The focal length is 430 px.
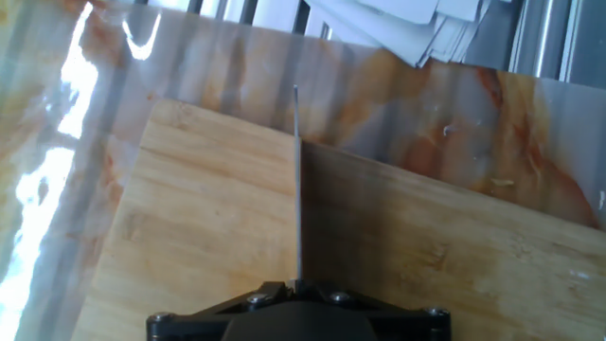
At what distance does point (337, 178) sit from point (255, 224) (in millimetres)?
63

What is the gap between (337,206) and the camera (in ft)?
0.946

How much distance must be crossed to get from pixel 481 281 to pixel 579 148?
0.412 feet

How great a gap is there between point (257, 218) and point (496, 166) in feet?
0.575

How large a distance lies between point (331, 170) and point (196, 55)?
0.131 meters

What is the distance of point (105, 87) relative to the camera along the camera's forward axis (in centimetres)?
30.9

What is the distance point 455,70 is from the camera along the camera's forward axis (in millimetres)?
317

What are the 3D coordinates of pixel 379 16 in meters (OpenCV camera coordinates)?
(0.053, -0.110, 0.314)

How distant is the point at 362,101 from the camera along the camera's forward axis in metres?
0.313

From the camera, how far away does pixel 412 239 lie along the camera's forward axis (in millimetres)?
287

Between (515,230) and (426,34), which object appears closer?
(515,230)

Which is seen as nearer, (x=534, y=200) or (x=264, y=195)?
(x=264, y=195)

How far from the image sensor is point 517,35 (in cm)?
32.4

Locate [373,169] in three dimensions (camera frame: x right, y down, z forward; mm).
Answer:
(46, 2, 292)

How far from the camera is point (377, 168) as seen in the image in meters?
0.292

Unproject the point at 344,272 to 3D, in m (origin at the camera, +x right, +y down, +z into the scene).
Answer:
(0.025, 0.070, 0.283)

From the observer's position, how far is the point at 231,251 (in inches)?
11.11

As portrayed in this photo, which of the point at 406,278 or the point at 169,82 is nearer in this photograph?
the point at 406,278

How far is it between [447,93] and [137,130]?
22.5cm

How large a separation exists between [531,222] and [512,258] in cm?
2.8

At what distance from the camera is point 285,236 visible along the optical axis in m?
0.284
